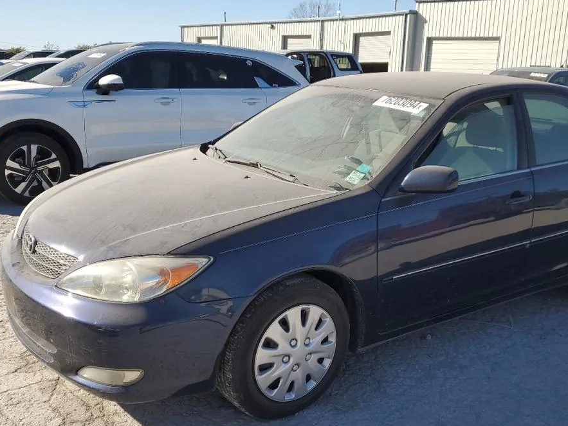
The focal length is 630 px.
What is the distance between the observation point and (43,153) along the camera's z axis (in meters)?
6.81

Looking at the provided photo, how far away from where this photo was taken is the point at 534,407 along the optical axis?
10.4ft

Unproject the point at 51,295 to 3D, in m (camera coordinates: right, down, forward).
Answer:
(-1.01, 0.36, 2.78)

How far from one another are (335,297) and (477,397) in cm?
98

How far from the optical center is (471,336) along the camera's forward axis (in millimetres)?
3941

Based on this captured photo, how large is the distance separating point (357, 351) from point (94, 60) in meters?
5.44

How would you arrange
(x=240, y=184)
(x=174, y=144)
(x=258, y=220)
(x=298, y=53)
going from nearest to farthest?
(x=258, y=220)
(x=240, y=184)
(x=174, y=144)
(x=298, y=53)

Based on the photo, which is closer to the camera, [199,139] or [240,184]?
[240,184]

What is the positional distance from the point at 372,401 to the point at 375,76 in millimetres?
2261

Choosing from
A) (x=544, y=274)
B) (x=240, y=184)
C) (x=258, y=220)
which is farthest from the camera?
(x=544, y=274)

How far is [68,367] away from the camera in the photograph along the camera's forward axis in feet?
9.00

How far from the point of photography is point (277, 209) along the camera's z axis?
9.83 ft

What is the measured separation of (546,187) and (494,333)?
0.99 metres

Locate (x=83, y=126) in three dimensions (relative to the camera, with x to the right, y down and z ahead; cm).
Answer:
(-216, -93, 696)

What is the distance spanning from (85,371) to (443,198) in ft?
6.47

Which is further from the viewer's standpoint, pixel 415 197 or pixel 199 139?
pixel 199 139

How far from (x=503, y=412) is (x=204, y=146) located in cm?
255

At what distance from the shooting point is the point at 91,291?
2.70 metres

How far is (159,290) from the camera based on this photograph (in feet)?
8.60

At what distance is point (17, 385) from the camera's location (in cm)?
321

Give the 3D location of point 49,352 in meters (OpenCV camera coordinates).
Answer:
(-1.03, 0.62, 2.81)

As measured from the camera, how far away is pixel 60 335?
2.71 meters

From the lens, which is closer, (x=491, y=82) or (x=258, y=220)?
(x=258, y=220)
